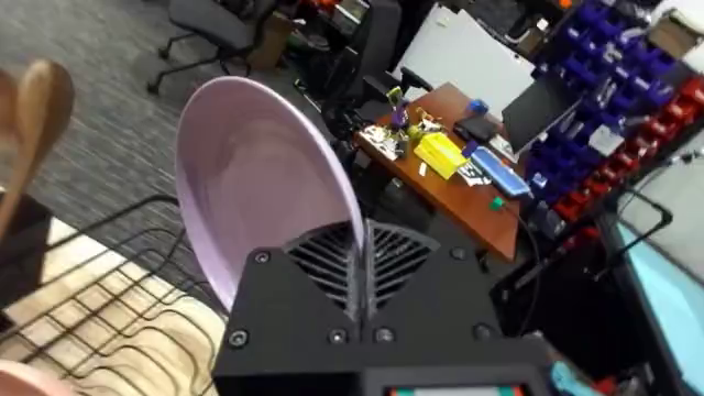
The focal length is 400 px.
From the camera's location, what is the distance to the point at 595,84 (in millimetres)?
2744

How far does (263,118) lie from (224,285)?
0.108 m

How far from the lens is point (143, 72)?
2360 millimetres

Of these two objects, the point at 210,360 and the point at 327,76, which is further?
the point at 327,76

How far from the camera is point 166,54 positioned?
2.603 meters

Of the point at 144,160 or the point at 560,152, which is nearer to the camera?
the point at 144,160

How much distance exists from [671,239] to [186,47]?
3201mm

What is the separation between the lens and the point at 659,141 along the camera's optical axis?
266.0 cm

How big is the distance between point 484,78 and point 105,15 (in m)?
2.795

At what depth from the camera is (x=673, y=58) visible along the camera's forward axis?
99.58 inches

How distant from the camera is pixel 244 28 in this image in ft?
7.939

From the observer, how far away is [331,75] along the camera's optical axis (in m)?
3.327

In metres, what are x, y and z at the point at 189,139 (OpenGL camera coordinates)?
(-0.099, 0.032, -0.239)

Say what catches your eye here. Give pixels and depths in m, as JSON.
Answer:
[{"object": "rack", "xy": [122, 290], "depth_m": 0.462}, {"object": "plate", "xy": [265, 182], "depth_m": 0.235}]

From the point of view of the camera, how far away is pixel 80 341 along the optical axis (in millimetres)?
404

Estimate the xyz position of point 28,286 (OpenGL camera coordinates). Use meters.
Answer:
(-0.302, -0.087, -0.369)

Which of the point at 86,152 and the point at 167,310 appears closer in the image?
the point at 167,310

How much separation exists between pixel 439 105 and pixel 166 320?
6.603ft
